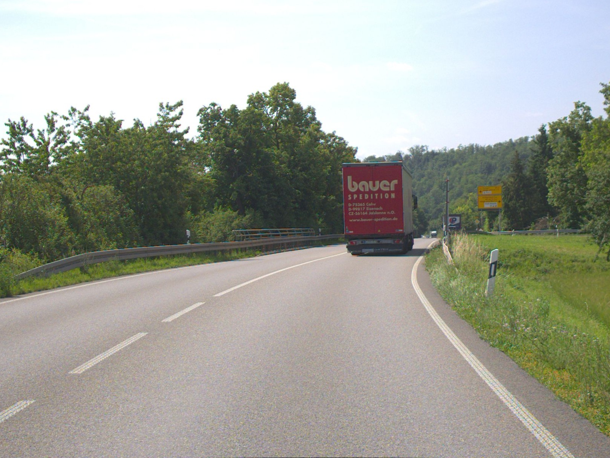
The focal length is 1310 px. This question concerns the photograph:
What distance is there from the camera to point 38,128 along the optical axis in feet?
188

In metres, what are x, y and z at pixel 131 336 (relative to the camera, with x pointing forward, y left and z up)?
(15.83, 2.10, -1.29)

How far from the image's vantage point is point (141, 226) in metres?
52.2

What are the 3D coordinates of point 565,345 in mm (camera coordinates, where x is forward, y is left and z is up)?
(14583, -2910, -1299)

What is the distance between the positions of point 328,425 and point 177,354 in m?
4.84

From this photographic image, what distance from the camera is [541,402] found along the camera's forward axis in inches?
412

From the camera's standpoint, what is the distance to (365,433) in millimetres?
8983

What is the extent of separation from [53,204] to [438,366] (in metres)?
31.1

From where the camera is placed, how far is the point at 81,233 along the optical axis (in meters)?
42.9

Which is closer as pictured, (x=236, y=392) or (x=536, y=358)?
(x=236, y=392)

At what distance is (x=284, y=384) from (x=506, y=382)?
200cm

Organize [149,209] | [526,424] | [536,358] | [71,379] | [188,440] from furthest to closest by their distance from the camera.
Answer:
[149,209] > [536,358] > [71,379] > [526,424] > [188,440]

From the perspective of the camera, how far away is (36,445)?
844 centimetres

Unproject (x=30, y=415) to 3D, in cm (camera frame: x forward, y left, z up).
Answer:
(963, 202, -136)

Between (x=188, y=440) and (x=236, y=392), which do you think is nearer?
(x=188, y=440)

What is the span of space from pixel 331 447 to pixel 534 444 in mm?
1354

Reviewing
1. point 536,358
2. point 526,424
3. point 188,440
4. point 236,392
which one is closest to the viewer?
point 188,440

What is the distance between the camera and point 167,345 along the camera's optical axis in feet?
48.7

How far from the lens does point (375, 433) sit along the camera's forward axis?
29.3 ft

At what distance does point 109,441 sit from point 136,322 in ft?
30.0

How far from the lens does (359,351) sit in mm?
14212

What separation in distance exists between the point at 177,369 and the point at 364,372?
5.88 ft

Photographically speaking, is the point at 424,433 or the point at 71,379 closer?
the point at 424,433
